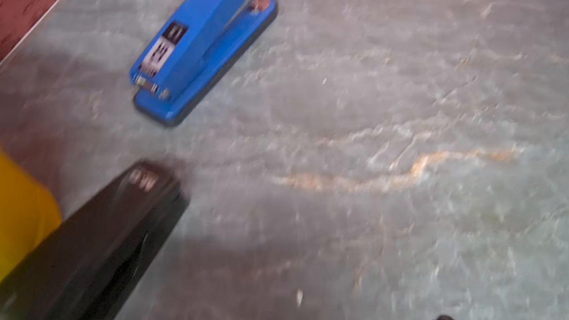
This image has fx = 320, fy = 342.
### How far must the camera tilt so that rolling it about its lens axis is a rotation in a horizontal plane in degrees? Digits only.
32

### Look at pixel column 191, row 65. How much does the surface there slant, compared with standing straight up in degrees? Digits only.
1

